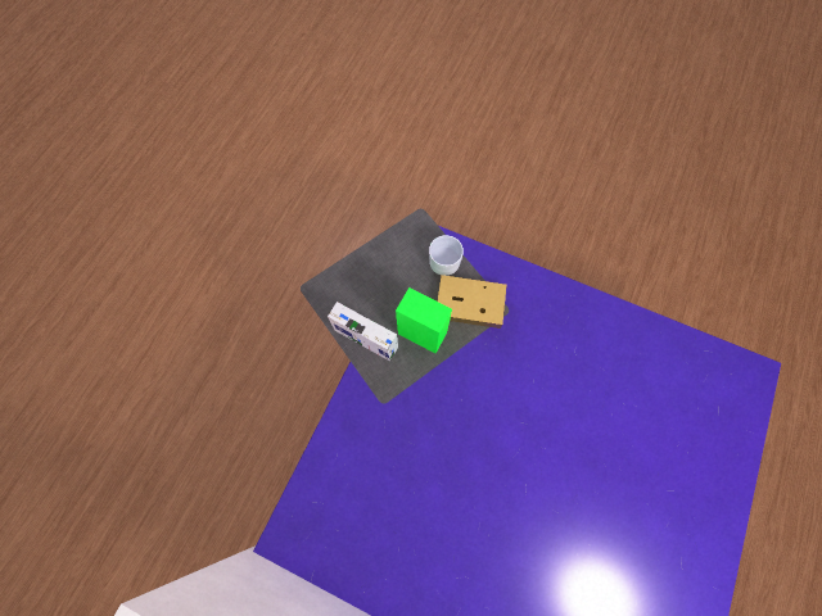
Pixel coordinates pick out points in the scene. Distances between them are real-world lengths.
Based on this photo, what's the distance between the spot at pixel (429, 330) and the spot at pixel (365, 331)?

About 13 centimetres

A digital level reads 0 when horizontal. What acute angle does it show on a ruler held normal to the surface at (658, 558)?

About 90°

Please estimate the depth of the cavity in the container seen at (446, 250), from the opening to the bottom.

About 5 centimetres

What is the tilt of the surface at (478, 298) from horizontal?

About 0°

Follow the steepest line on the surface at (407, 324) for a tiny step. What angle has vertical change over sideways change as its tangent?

About 89°

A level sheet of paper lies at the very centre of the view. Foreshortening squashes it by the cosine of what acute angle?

About 19°

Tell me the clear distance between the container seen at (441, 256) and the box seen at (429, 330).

About 11 centimetres

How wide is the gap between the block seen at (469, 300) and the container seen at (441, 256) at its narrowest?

About 1 centimetre

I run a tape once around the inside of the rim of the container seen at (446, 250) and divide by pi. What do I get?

About 7 centimetres

